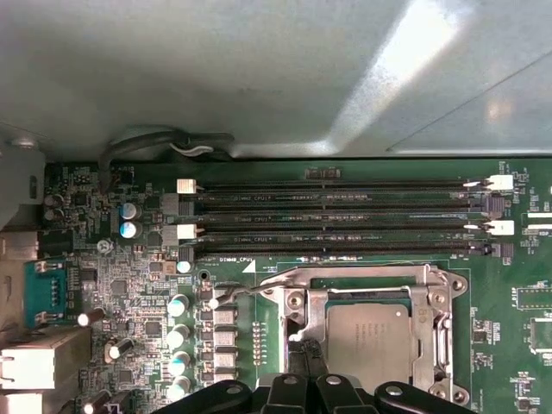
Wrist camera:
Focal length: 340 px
What's the camera's distance to the point at column 322, row 50 (centimetres)? Leave out the unit. Answer: 7.0
How far into the scene is the point at column 333, row 379, counting from the camera (centimetres)? Leave out the unit. Answer: 11.2
How far do you reckon the point at column 394, row 50 is from the point at column 322, row 50 (centimetres)? Leave out the unit. Answer: 1.4
Give the depth of the point at column 223, row 58 relative to the camera. Measure in centimetres. Leave out the unit. Answer: 7.4
